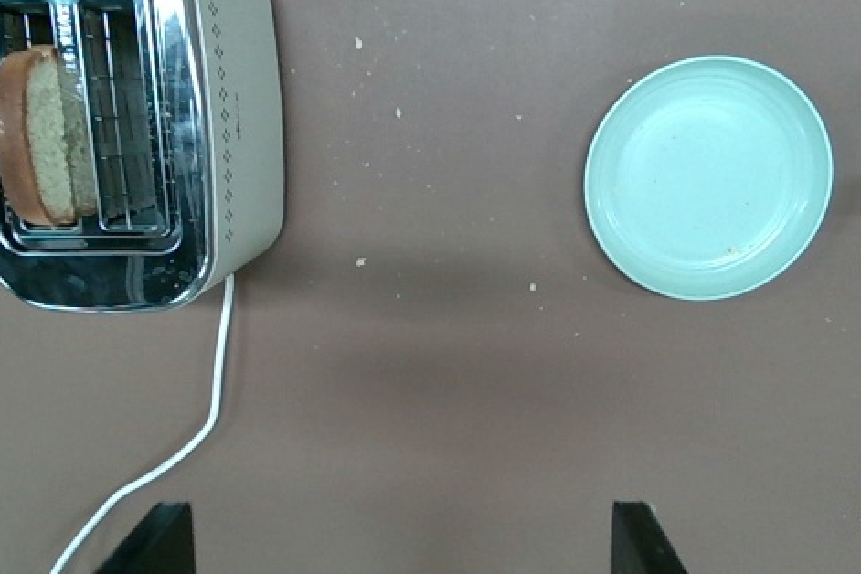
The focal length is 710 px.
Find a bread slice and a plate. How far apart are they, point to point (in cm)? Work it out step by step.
Bread slice: pixel (39, 117), depth: about 39.7 cm
Plate: pixel (710, 163), depth: about 58.4 cm
Gap in the image plane: about 44.7 cm
Depth gap = 58.4 - 39.7 = 18.7 cm
Straight-line distance = sqrt(gap in the image plane^2 + depth gap^2) = sqrt(44.7^2 + 18.7^2) = 48.5 cm
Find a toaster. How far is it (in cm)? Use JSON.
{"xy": [158, 22], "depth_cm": 41.2}
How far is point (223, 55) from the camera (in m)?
0.456
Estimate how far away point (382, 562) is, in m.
0.688
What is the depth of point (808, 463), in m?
0.643
